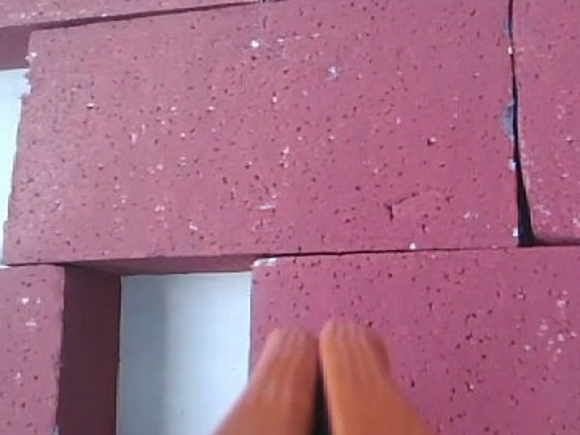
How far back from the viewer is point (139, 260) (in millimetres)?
364

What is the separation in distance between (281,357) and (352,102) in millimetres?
245

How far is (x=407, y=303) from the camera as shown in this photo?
31.2 centimetres

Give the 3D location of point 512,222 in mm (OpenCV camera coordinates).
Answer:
(87, 2, 306)

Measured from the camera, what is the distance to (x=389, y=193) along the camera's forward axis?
0.32 metres

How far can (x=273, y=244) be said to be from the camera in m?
0.34

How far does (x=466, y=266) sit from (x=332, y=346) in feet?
0.68

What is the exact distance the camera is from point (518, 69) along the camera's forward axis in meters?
0.32

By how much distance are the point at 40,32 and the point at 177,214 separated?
129 mm

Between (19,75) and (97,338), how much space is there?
0.548 ft

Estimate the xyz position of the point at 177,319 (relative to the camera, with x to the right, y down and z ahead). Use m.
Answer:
(-0.056, 0.050, 0.397)

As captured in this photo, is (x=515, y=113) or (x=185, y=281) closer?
(x=515, y=113)

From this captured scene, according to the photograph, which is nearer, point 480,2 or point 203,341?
point 480,2

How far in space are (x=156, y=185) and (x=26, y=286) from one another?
77mm

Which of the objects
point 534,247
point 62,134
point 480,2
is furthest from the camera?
point 62,134

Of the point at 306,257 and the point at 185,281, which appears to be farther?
the point at 185,281

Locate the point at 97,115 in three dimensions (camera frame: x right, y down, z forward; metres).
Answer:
(-0.092, -0.049, 0.380)

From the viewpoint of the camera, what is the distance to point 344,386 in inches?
3.82

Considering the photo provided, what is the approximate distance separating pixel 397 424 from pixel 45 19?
36.4 cm

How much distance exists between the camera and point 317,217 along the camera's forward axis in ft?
1.09

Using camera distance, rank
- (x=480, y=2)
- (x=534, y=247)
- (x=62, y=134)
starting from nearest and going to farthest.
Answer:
(x=534, y=247) < (x=480, y=2) < (x=62, y=134)

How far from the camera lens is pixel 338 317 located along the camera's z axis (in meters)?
0.32

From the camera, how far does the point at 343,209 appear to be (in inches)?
12.99
